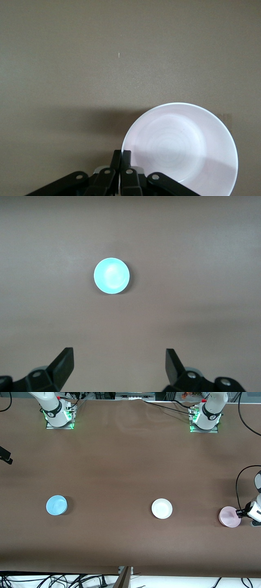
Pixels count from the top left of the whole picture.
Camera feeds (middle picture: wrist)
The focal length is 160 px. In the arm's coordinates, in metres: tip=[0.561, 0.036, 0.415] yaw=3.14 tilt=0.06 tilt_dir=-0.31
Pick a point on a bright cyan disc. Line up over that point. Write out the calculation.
Bright cyan disc: pixel (111, 275)
Where the gripper would land: (133, 299)
Gap right in the image ≈ -0.076 m
Gap up in the image ≈ 0.089 m
Image right, in the arm's axes = (cos(yaw), sin(yaw)) = (cos(3.14), sin(3.14)) = (-1.000, 0.002)
Image up, in the arm's axes = (-sin(yaw), cos(yaw)) = (-0.002, -1.000)
Move = gap right × image right + gap up × image up = -0.076 × (-1.000, 0.002) + 0.089 × (-0.002, -1.000) = (0.076, -0.089) m
Goal = tip + move = (0.561, 0.036) + (0.076, -0.089) = (0.637, -0.053) m
Length of the move = √(0.076² + (-0.089)²) = 0.117 m
Lined up to begin with (within 0.02 m)? 0.117 ≥ 0.02, so no
